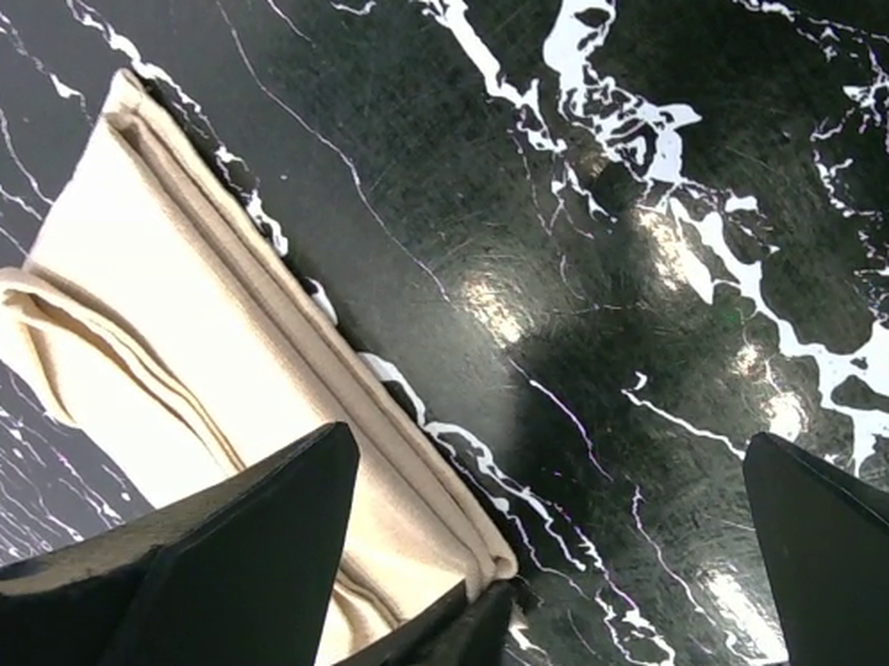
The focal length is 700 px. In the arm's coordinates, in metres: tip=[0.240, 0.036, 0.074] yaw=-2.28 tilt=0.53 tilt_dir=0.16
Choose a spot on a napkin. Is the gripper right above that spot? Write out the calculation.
Napkin: pixel (170, 331)
Where the gripper would land: (639, 317)
Error right in the image ≈ -0.196 m
Error up in the image ≈ -0.042 m
Image right, in the arm's axes = (cos(yaw), sin(yaw)) = (cos(-2.28), sin(-2.28)) = (-0.651, -0.759)
Image up, in the arm's axes = (-sin(yaw), cos(yaw)) = (0.759, -0.651)
Move = error right * image right + error up * image up = -0.196 * (-0.651, -0.759) + (-0.042) * (0.759, -0.651) = (0.096, 0.176) m
Goal = tip + move = (0.240, 0.036) + (0.096, 0.176) = (0.336, 0.212) m
Length of the move = sqrt(0.096^2 + 0.176^2) = 0.200 m
Lined up (within 0.02 m)? 0.200 >= 0.02, so no
